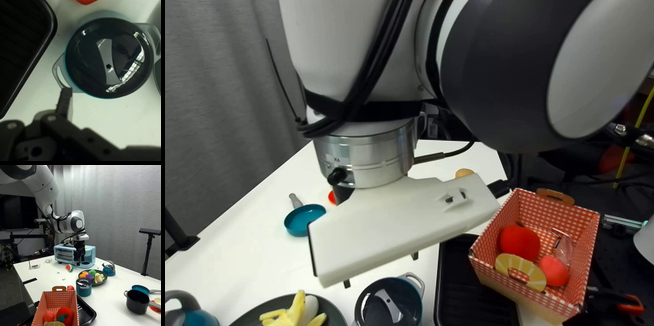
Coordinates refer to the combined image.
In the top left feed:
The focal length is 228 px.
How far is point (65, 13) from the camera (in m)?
0.355
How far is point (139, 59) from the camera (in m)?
0.285
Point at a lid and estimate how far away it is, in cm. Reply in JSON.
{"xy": [91, 60], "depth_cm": 28.8}
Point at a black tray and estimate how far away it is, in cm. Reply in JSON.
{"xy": [13, 77], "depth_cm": 40.0}
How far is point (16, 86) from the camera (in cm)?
37.7
